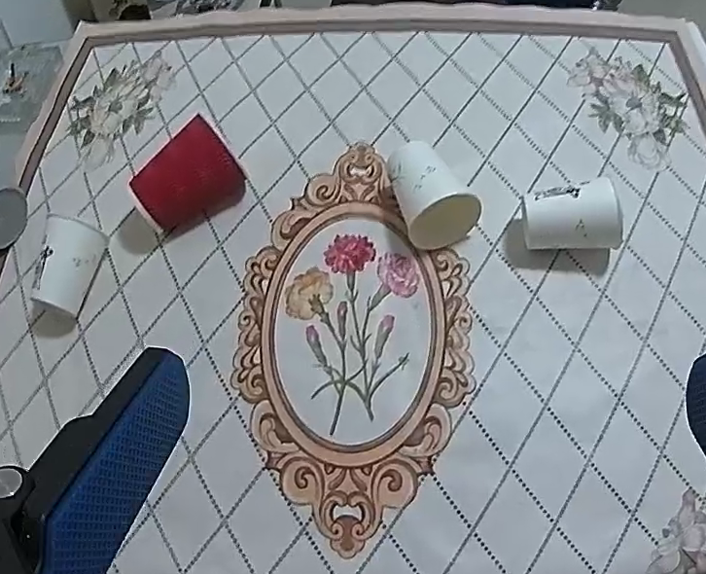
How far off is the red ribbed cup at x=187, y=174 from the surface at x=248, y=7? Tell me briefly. Approximately 84.7 centimeters.
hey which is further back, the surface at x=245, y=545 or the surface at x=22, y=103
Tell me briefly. Looks like the surface at x=22, y=103.
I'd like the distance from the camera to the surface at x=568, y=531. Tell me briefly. Around 45.0 centimeters.
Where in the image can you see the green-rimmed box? The camera can't see the green-rimmed box from here.
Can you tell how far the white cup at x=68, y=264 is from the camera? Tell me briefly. Looks like 54.6 centimeters.
